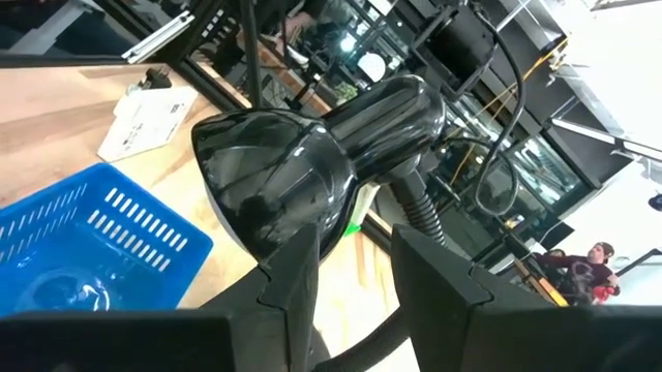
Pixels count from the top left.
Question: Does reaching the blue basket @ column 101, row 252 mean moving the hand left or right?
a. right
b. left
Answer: b. left

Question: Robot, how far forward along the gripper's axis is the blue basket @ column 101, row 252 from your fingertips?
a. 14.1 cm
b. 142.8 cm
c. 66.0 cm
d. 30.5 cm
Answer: a. 14.1 cm

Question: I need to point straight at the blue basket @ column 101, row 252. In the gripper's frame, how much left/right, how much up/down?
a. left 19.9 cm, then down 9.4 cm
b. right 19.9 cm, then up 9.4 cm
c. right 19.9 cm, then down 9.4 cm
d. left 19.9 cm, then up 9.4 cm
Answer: a. left 19.9 cm, then down 9.4 cm

